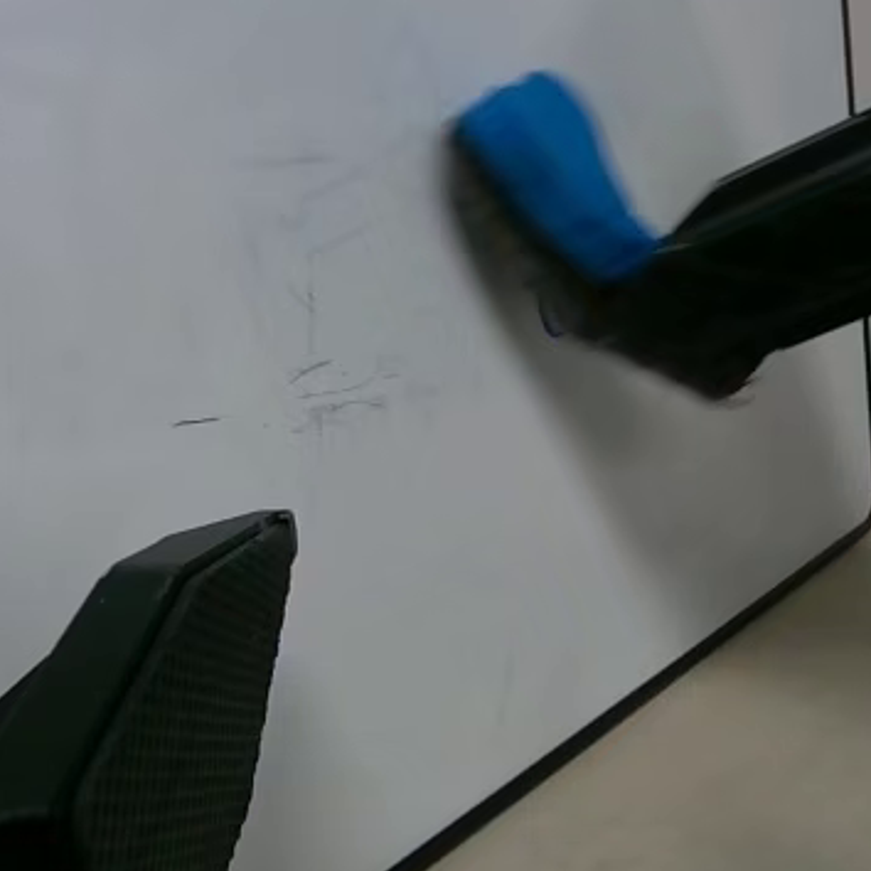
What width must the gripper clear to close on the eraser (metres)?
0.019 m
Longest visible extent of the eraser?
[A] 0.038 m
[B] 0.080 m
A
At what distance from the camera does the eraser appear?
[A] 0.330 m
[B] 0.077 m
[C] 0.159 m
C
